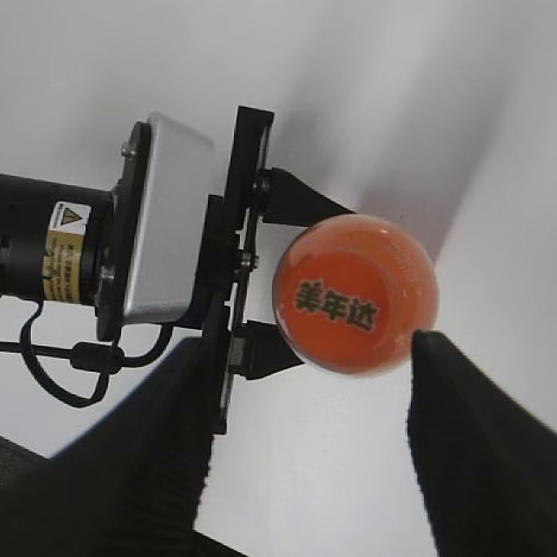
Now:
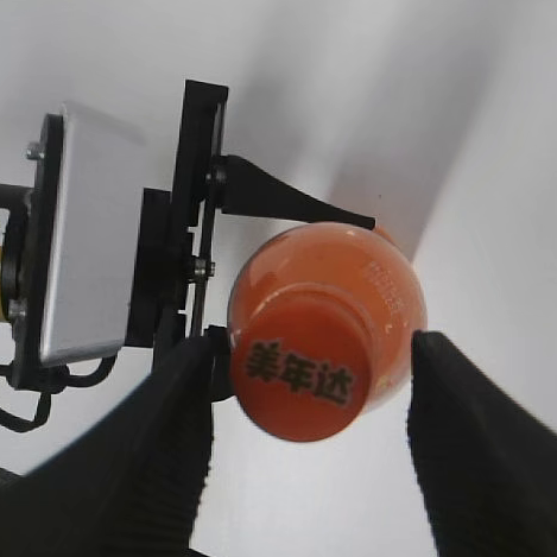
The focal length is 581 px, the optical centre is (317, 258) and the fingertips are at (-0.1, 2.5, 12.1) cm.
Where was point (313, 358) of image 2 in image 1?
[347, 294]
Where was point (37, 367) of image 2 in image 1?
[119, 322]
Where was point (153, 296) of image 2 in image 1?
[207, 281]
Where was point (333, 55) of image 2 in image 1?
[366, 86]
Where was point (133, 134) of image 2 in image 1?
[204, 139]
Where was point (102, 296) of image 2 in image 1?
[175, 265]
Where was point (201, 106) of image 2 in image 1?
[250, 128]
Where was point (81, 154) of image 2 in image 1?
[165, 153]
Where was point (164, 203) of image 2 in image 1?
[219, 205]
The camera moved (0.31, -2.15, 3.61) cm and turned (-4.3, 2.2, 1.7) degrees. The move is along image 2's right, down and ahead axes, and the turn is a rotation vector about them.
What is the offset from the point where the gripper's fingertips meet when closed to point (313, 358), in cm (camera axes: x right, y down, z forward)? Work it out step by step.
In image 1: (347, 294)
Lens distortion: small
Without the rotation = (347, 294) rotated by (4.3, -2.2, -1.7) degrees = (325, 250)
Shift in y = 250 - 358 = -108 px
Pixels from centre = 250 - 258 = -8 px
Depth = (focal length * move down - pixels from centre * move ahead) / shift = (581 * (-2.15) - (-8) * 3.61) / (-108) = (-1249.15 - (-28.88)) / (-108) = -1220.27 / (-108) = 11.3 cm
Right of the camera = (x - centre x) * depth / focal length = (313 - 317) * 11.3 / 581 = -0.1 cm
Down from the camera = (y - centre y) * depth / focal length = (358 - 258) * 11.3 / 581 = 1.9 cm
Offset = (right, down, depth) - fingertips = (-0.1, 1.9, 11.3) - (-0.1, 2.5, 12.1) = (0.0, -0.6, -0.8) cm
Between the fingers? yes
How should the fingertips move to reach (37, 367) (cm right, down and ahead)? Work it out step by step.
In image 1: (119, 322)
Lens distortion: small
Without the rotation = (119, 322) rotated by (4.3, -2.2, -1.7) degrees = (96, 285)
Shift in y = 285 - 367 = -82 px
Pixels from centre = 285 - 258 = 27 px
Depth = (focal length * move down - pixels from centre * move ahead) / shift = (581 * (-2.15) - 27 * 3.61) / (-82) = (-1249.15 - 97.47) / (-82) = -1346.62 / (-82) = 16.4 cm
Right of the camera = (x - centre x) * depth / focal length = (37 - 317) * 16.4 / 581 = -7.9 cm
Down from the camera = (y - centre y) * depth / focal length = (367 - 258) * 16.4 / 581 = 3.1 cm
Offset = (right, down, depth) - fingertips = (-7.9, 3.1, 16.4) - (-0.1, 2.5, 12.1) = (-7.8, 0.6, 4.3) cm
Between the fingers? no
